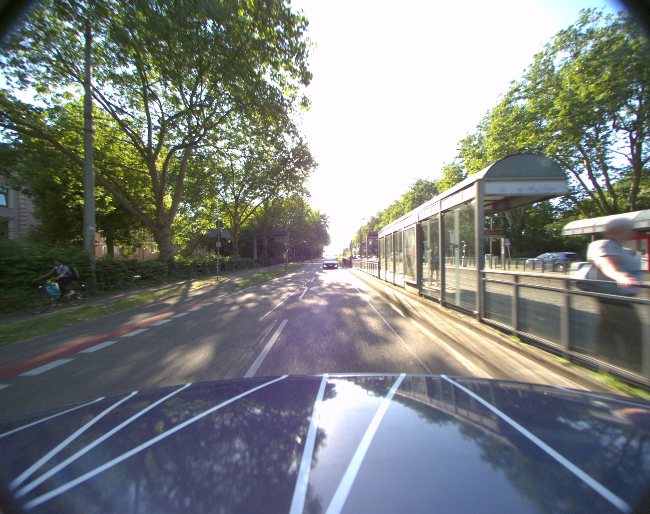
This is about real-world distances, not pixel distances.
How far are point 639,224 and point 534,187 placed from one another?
10276mm

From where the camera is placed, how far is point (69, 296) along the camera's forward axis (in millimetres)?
7229

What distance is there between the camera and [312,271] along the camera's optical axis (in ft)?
80.8

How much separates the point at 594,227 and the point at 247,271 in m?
24.7

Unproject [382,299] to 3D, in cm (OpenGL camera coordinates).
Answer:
(208, -147, -849)

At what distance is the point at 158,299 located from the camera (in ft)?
29.6

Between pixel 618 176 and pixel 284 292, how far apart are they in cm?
4190

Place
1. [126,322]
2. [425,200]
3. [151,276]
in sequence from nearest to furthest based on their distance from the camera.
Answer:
[126,322] → [151,276] → [425,200]

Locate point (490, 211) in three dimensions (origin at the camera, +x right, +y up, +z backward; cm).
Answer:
(432, 126, -600)

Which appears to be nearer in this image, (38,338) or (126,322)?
(38,338)

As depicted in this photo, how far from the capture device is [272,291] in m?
11.4

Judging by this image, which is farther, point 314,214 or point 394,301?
point 314,214

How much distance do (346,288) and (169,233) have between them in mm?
11436

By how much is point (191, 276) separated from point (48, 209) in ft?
44.3

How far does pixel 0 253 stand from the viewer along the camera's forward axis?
21.8ft

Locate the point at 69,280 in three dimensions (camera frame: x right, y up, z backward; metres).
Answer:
(-8.16, -0.67, -7.26)

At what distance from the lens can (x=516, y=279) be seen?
45.9ft

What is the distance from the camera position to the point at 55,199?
56.5ft

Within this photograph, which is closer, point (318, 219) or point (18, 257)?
point (18, 257)

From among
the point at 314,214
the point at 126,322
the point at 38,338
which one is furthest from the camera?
the point at 314,214

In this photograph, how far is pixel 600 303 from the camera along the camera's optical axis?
2.31 m

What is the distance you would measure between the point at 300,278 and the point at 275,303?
870cm

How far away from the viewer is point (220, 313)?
23.4 ft
